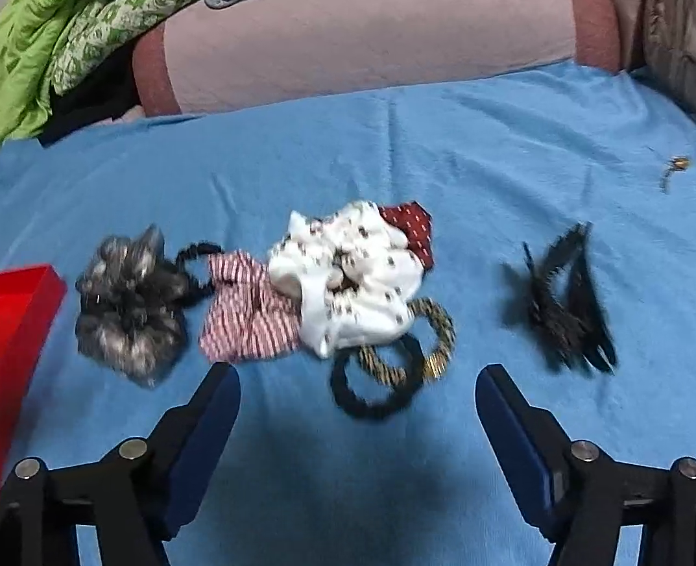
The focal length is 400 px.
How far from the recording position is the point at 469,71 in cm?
48.9

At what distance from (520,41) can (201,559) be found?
25.45 inches

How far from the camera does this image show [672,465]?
0.457ft

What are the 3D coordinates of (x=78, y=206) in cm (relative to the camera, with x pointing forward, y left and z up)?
(41.4, 34.2, 9.2)

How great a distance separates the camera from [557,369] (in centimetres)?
20.5

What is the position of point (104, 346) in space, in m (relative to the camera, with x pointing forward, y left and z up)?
(0.227, 0.162, -0.044)

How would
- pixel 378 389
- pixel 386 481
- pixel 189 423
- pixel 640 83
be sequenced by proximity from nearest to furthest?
pixel 189 423, pixel 386 481, pixel 378 389, pixel 640 83

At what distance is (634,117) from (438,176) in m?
0.281

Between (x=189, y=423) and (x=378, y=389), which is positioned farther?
(x=378, y=389)

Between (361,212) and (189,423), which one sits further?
(361,212)

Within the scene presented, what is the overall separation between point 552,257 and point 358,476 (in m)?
0.168

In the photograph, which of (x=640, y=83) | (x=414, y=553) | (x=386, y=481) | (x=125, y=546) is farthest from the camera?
(x=640, y=83)

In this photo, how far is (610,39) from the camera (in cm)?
42.6

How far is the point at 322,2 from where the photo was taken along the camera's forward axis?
451mm

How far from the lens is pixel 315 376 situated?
231 millimetres

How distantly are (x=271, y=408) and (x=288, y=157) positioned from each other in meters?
0.270

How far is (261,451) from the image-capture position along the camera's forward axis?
0.202 m

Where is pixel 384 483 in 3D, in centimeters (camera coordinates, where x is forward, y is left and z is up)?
(18.3, -1.8, -10.1)

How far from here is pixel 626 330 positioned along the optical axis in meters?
0.205

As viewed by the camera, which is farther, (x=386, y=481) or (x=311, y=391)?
(x=311, y=391)

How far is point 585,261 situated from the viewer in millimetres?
202

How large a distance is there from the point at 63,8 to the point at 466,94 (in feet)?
2.431

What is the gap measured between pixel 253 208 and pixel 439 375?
0.738 ft
